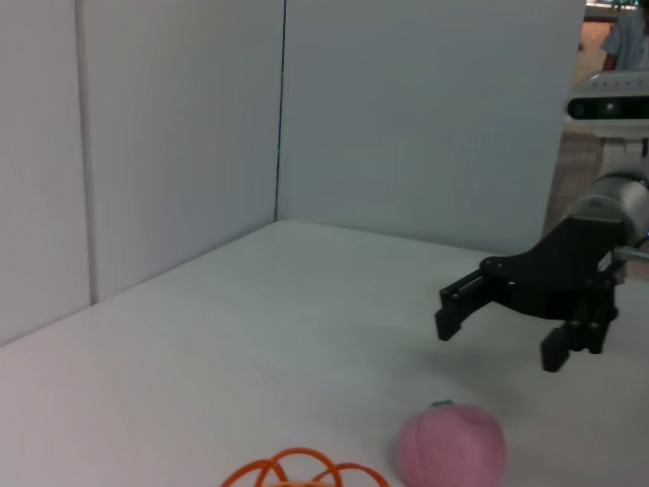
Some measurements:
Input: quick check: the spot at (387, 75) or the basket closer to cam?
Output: can't see any basket
